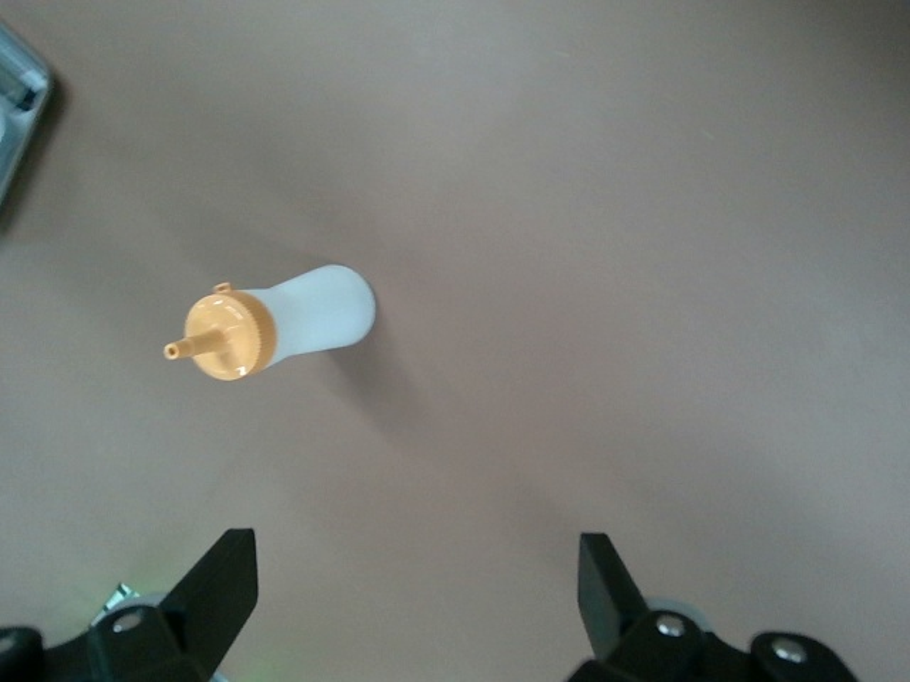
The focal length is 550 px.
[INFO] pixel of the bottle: 292,328
